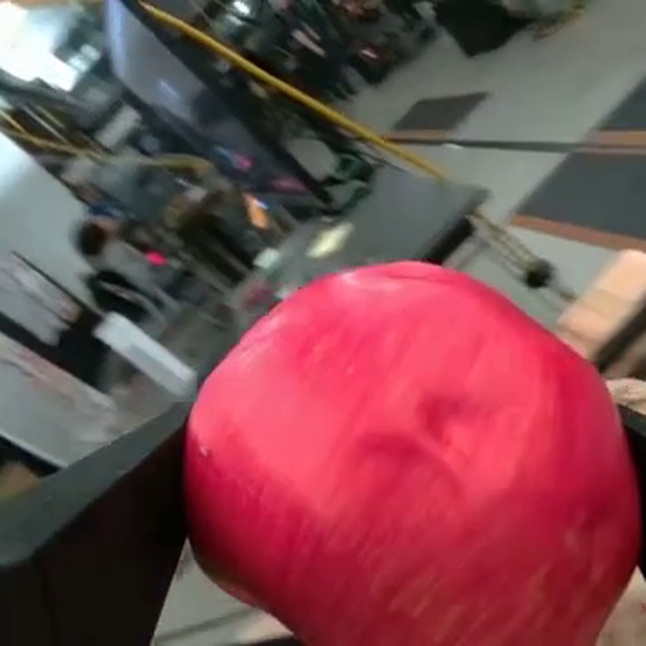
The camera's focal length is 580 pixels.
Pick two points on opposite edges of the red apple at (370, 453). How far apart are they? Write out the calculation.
Physical size: about 6.7 cm
Endpoints: (185, 453), (630, 453)
Apparent size = 630 - 185 = 445 px
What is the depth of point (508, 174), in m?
3.140
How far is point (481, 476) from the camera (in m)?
0.078
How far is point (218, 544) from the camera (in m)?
0.085
